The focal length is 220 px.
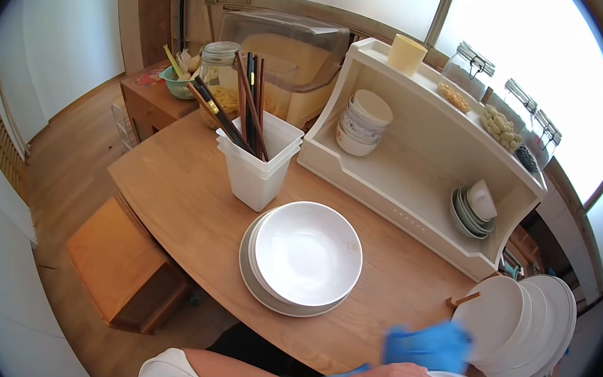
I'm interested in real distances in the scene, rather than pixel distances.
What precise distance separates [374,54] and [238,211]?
0.46m

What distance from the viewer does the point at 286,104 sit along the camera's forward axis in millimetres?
451

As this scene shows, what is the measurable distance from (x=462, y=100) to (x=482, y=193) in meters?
0.21

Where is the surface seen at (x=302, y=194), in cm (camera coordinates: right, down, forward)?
(0.2, 1.3, 46.4)

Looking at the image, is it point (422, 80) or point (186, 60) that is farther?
point (186, 60)

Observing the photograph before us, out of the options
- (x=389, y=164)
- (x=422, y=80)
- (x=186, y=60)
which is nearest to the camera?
(x=422, y=80)

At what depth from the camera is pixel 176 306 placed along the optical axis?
0.75m

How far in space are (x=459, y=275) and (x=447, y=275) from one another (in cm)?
3.8

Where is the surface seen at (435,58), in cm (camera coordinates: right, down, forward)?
(36.0, -34.7, 44.0)

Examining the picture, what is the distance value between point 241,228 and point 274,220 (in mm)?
123

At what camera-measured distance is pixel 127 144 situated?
1.16 meters

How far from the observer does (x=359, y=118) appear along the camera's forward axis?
1.538 ft

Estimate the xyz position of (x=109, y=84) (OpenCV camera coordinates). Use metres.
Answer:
(-2.312, -1.308, 1.734)

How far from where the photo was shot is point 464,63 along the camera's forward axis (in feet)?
0.97

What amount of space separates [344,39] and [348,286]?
1.802 ft

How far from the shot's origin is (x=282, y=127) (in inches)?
13.77

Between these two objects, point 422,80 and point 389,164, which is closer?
point 422,80

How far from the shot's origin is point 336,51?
47.9 centimetres

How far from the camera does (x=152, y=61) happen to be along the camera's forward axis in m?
1.13

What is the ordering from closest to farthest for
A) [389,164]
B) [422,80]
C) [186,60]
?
1. [422,80]
2. [389,164]
3. [186,60]

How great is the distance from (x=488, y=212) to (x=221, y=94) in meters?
0.71

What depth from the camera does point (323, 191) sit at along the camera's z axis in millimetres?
476
